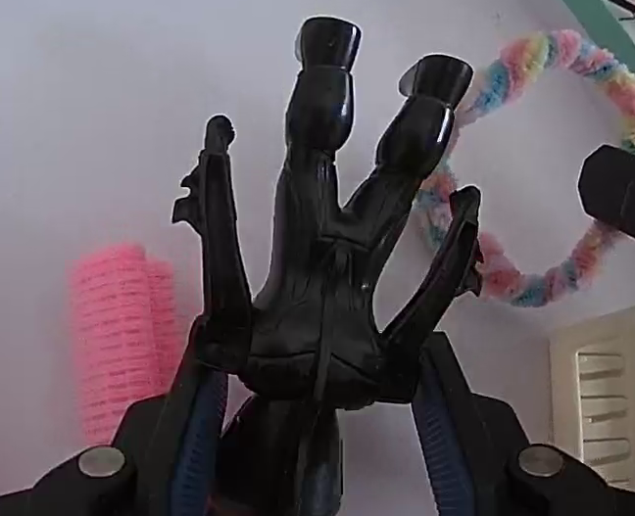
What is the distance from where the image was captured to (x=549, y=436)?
0.494ft

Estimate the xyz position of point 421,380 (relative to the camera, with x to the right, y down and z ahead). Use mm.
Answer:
(18, 22, 104)

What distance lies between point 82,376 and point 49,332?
30 mm

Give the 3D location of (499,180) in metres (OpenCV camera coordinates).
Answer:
(0.055, -0.023, 0.176)

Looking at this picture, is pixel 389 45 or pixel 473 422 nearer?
pixel 473 422

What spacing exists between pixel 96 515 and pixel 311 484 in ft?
0.14

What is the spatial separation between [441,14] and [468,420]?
0.15 meters

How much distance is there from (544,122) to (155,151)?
0.409 ft

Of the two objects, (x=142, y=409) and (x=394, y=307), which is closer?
(x=142, y=409)

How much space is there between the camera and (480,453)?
8.4cm

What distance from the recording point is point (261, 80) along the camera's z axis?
0.576 feet

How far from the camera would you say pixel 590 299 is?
16.7cm

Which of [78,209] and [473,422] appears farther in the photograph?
[78,209]

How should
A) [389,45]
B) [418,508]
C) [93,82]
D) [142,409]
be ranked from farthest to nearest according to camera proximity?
1. [389,45]
2. [93,82]
3. [418,508]
4. [142,409]

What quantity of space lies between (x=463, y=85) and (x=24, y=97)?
0.426 feet

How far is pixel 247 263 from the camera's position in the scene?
0.16 meters

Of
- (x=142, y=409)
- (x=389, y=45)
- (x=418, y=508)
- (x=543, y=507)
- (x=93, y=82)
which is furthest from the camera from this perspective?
(x=389, y=45)

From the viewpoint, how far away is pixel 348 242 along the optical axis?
0.10 m

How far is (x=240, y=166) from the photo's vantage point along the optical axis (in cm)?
16.5

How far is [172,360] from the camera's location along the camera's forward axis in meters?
0.13

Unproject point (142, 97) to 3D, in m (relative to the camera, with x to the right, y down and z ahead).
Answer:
(-0.052, -0.047, 0.168)

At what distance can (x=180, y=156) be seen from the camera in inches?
6.43

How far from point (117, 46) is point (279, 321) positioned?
118 millimetres
